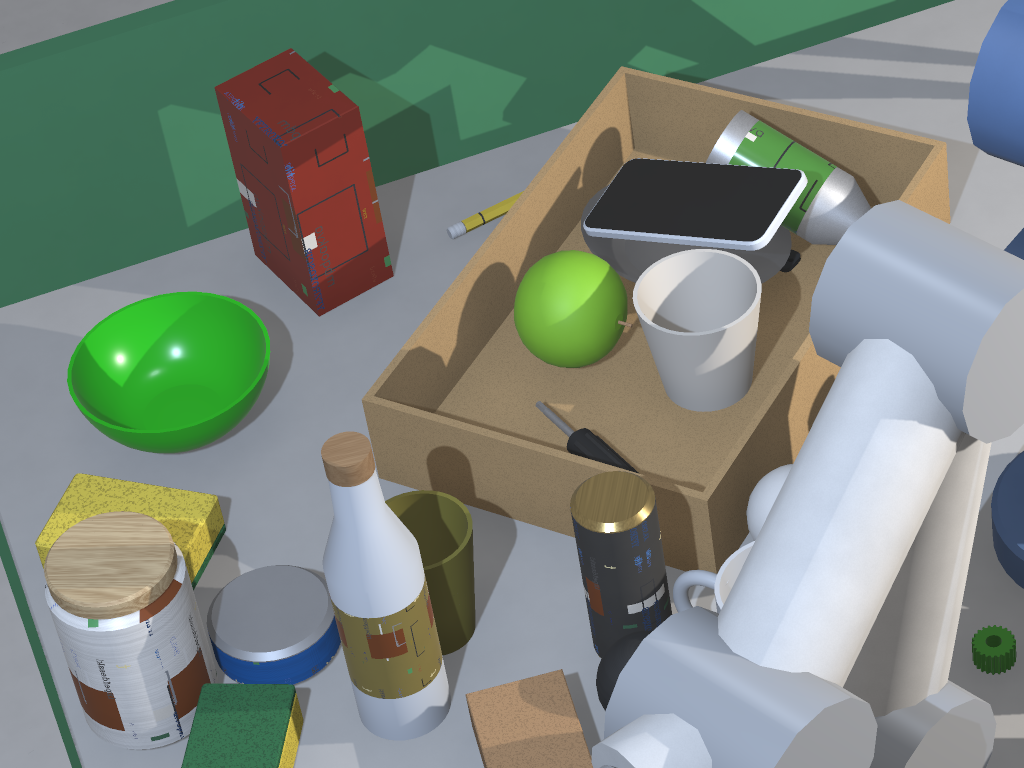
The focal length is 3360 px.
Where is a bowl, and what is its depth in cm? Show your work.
Location: (171, 371)
Edges: (67, 373), (267, 373)
Span in the image = 267 - 67 = 200 px
True span ~ 14.5 cm
Depth = focal length * true span / span in the image = 3360 * 14.5 / 200 = 243.6 cm
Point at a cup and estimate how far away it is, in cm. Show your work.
Location: (701, 325)
Edges: (685, 408), (701, 249)
Span in the image = sqrt((701 - 685)**2 + (408 - 249)**2) = 160 px
True span ~ 10.9 cm
Depth = focal length * true span / span in the image = 3360 * 10.9 / 160 = 228.9 cm
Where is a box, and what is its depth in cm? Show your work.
Location: (305, 180)
Edges: (276, 55), (337, 306)
Span in the image = sqrt((337 - 276)**2 + (306 - 55)**2) = 258 px
True span ~ 18.8 cm
Depth = focal length * true span / span in the image = 3360 * 18.8 / 258 = 244.8 cm
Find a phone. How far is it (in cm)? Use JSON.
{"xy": [696, 203], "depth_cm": 234.9}
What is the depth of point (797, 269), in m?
2.40
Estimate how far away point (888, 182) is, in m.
2.42
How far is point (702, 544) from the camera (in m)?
2.18
